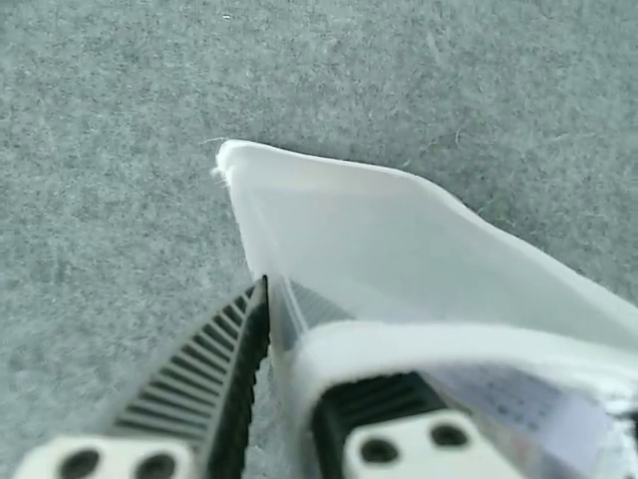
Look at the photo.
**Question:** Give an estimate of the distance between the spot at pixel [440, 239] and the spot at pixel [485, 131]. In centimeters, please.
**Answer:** Straight line: 8.3 cm.

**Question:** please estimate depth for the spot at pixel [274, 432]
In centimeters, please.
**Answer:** The spot at pixel [274, 432] sits about 27.0 cm away.

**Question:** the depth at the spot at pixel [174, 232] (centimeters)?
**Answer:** Depth: 27.4 cm.

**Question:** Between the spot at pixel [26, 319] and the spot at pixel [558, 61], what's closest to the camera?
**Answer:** The spot at pixel [26, 319] is closer to the camera.

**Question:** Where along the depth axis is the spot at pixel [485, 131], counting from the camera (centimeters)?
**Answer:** Depth: 30.0 cm.

